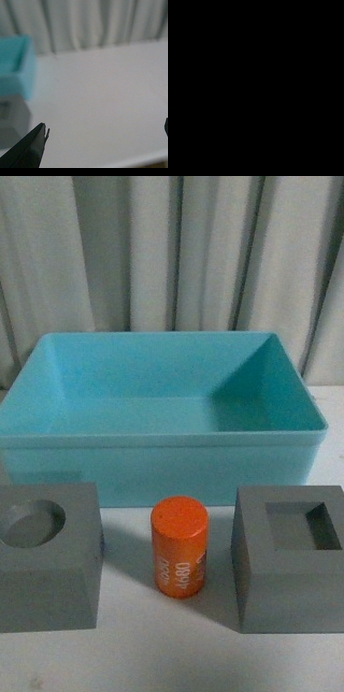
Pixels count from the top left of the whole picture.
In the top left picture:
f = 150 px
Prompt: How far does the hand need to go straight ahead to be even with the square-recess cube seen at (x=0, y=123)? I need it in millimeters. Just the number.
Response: 146

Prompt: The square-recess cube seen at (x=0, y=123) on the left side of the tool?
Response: Yes.

